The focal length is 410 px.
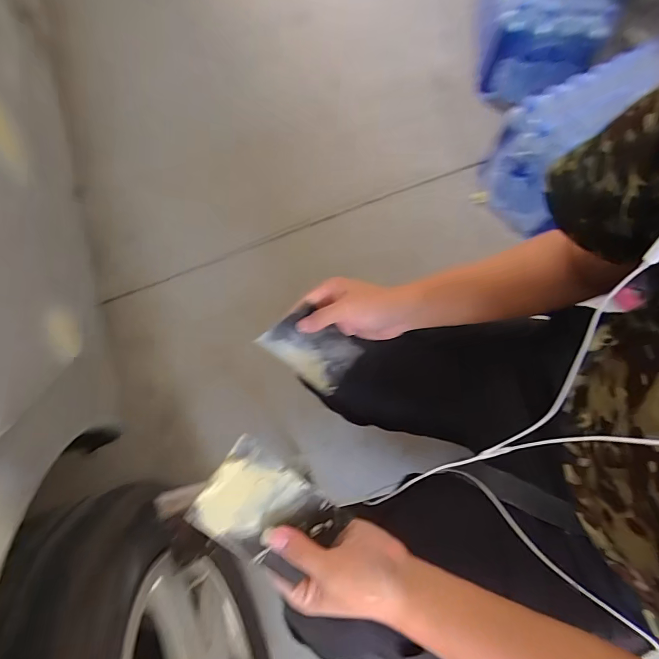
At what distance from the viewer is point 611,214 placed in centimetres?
34.1

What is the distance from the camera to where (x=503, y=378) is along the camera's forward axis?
55.1cm

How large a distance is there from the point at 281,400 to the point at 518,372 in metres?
0.50

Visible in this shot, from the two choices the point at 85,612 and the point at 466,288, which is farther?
the point at 466,288

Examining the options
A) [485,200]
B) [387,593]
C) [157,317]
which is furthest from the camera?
[485,200]

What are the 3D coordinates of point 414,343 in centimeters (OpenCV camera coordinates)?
(11.9, 2.0, 57.6)

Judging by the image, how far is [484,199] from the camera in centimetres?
100.5

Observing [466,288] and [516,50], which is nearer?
[466,288]

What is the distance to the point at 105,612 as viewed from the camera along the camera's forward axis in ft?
1.17

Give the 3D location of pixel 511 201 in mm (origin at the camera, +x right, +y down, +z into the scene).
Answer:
(409, -289, 925)

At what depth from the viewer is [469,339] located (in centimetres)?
55.8

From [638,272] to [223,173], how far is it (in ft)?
4.48

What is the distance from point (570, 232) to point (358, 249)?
59.2cm

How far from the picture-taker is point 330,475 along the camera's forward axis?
778 millimetres

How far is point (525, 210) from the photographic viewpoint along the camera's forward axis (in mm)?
917

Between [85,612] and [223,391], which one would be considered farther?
[223,391]

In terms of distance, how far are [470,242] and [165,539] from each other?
0.86 metres

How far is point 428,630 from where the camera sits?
0.33 metres

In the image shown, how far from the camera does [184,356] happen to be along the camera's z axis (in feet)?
2.84

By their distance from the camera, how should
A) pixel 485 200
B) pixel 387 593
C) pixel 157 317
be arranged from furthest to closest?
pixel 485 200 > pixel 157 317 > pixel 387 593

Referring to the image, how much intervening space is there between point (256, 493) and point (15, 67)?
4.269ft

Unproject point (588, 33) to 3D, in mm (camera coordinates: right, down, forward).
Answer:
(613, -702, 975)

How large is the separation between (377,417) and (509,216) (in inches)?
24.52
